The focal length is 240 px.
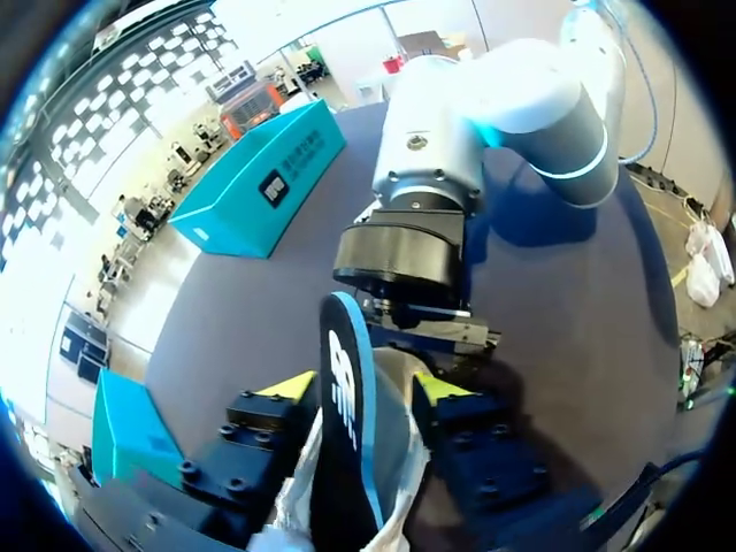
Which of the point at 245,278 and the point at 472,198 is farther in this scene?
the point at 245,278

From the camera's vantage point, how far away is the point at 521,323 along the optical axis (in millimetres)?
203

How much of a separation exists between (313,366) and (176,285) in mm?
3425

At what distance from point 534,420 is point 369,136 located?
0.625 m

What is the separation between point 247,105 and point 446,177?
3091 mm

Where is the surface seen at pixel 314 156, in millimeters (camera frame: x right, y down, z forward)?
(-109, -263, 457)

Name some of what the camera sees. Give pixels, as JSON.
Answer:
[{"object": "insole", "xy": [344, 424]}, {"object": "white shoe", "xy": [303, 497]}]

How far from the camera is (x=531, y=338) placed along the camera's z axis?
0.191 meters

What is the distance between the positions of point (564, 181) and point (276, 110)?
3192 mm

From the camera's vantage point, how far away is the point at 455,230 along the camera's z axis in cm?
14.3

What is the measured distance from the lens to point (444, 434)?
0.066m

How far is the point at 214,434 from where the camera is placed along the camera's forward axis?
0.843 feet

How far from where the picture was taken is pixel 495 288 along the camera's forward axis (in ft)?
0.765

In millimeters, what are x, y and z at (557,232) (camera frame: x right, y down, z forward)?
(237, -61, 229)

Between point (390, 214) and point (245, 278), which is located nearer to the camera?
point (390, 214)

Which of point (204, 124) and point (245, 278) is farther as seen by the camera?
point (204, 124)

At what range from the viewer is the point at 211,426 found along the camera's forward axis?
266mm

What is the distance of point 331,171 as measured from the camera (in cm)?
48.5
